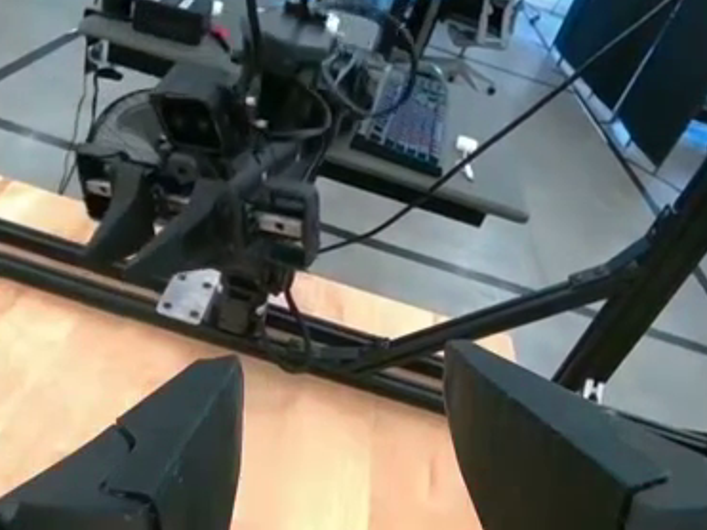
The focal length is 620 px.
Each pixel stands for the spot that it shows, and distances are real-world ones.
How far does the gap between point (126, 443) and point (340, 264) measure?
2.333m

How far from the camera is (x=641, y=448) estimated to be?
0.071 m

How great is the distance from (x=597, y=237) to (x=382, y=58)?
2.356 m

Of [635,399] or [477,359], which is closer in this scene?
[477,359]

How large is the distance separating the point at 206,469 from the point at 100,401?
1.763 ft

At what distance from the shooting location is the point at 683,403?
2379 millimetres

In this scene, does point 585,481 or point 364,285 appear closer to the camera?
point 585,481

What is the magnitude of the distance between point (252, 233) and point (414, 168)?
659mm

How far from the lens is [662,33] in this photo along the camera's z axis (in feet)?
13.271

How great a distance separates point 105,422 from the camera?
54.1 centimetres

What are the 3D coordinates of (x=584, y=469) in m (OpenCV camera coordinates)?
(0.024, 0.022, 0.069)

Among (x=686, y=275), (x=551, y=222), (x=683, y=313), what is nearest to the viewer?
(x=686, y=275)

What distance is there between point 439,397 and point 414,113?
653mm

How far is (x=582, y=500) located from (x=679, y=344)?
2959mm

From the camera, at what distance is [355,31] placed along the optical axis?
52.81 inches

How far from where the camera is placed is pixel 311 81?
43.7cm

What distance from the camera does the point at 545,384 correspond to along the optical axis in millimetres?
90

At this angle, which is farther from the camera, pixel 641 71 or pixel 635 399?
pixel 641 71

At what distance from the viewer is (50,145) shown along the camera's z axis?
8.006ft

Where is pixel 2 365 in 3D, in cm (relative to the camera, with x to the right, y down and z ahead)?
(-33.2, 9.5, 54.8)

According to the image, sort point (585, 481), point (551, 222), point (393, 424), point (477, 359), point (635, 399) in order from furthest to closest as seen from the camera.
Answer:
point (551, 222) > point (635, 399) > point (393, 424) > point (477, 359) > point (585, 481)

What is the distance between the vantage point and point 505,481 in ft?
0.284

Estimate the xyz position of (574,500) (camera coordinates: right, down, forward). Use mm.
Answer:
(24, 26, 71)
